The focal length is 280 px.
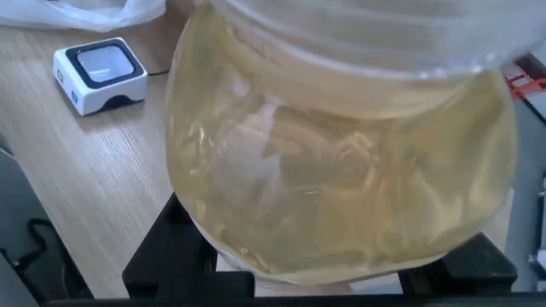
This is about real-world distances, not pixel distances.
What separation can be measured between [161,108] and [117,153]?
122mm

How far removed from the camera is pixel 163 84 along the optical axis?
55.1 centimetres

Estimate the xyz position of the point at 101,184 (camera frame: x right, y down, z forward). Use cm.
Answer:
(-24.9, 4.7, 40.7)

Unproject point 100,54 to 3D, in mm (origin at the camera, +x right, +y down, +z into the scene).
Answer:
(-276, -158, 446)

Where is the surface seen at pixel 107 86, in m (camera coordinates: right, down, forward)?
(-0.252, -0.100, 0.424)

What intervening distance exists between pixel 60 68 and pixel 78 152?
0.134 m

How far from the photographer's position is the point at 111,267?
0.363 metres

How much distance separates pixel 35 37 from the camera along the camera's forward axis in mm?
474

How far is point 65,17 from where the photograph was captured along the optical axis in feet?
1.571

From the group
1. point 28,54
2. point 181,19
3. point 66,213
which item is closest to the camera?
point 66,213

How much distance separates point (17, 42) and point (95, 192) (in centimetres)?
29.4

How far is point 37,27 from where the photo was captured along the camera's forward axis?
481 mm

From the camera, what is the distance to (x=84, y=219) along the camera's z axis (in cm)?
37.5

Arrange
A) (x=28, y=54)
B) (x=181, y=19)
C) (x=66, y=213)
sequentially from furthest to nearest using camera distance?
1. (x=181, y=19)
2. (x=28, y=54)
3. (x=66, y=213)

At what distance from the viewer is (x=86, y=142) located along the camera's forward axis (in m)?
0.426

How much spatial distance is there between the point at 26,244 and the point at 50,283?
14.7cm

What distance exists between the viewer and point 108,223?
38.6 cm

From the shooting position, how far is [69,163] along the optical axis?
0.400 metres

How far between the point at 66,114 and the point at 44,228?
0.705 metres

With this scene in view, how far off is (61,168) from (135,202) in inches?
4.30

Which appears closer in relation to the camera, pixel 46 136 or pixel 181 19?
pixel 46 136

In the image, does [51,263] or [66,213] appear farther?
[51,263]
